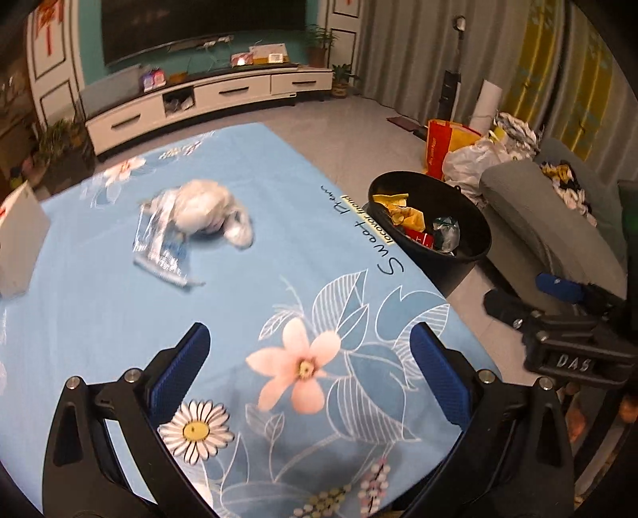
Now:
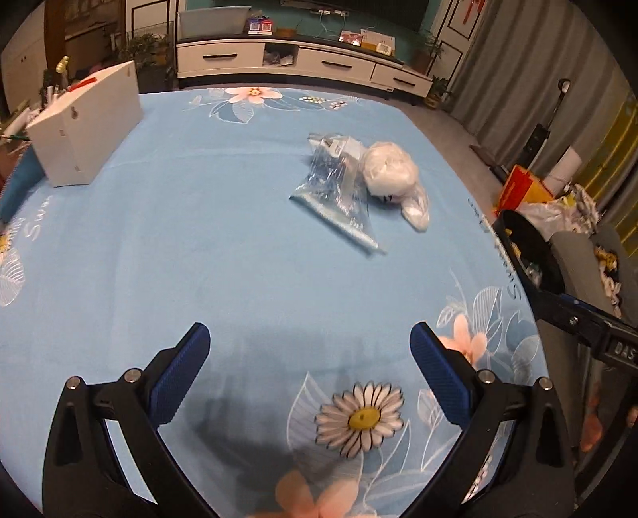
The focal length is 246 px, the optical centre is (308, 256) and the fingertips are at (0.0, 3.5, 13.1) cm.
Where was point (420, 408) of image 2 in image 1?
[250, 421]
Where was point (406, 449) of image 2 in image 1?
[246, 460]
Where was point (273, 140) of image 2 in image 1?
[129, 212]
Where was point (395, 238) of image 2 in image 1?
[216, 264]
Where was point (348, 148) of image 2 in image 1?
[164, 202]
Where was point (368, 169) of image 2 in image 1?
[175, 215]
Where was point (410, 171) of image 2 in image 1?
[207, 201]
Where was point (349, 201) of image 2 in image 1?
[160, 251]
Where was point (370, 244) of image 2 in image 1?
[179, 282]
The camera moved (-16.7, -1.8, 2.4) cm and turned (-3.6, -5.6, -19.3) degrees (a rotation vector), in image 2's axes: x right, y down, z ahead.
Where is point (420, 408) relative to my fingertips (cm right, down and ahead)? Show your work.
Match in image 1: (250, 421)
Lens distortion: too large to triangulate
Depth: about 15.9 cm
Right of the camera: about 9.3 cm
Down from the camera: about 12.7 cm
From the fingertips = (right, down, depth) - fingertips = (9.3, 12.7, 15.9) - (0.0, 3.5, 13.1) = (9.3, 9.2, 2.8) cm
Between the fingers? no
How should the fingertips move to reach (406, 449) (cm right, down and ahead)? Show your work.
Match in image 1: (246, 460)
Lens distortion: too large to triangulate
Depth: about 13.8 cm
Right of the camera: about 7.8 cm
Down from the camera: about 15.4 cm
From the fingertips = (right, down, depth) - fingertips = (7.8, 15.4, 13.8) - (0.0, 3.5, 13.1) = (7.8, 11.9, 0.7) cm
Between the fingers? no
